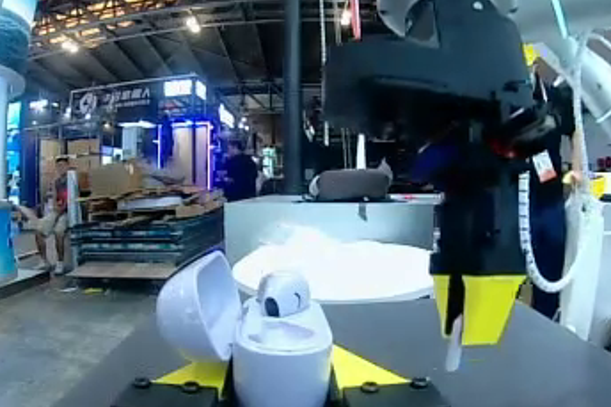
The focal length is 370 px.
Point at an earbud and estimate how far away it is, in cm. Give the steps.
Pixel: (285, 292)
Edges: (256, 297), (307, 290)
Span in the image = √((307 - 256)² + (297 - 290)²) = 51 px
Physical span ≈ 1.4 cm
Depth = focal length × physical span / span in the image = 370 × 1.4 / 51 = 10.2 cm
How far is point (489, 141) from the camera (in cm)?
15.4
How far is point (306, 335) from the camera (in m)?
0.091
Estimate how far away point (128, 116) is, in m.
5.160
